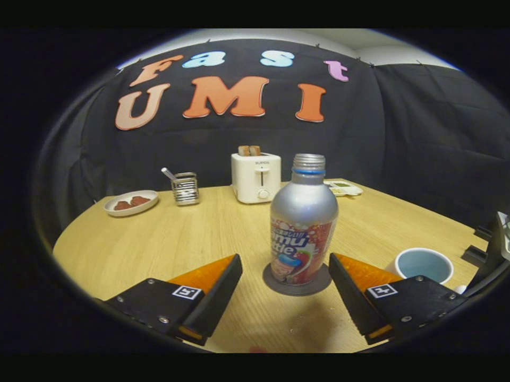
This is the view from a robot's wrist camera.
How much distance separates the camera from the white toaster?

41.1 centimeters

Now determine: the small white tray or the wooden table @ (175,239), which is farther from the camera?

The small white tray

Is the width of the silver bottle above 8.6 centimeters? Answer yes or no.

No

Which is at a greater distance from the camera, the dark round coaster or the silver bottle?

The dark round coaster

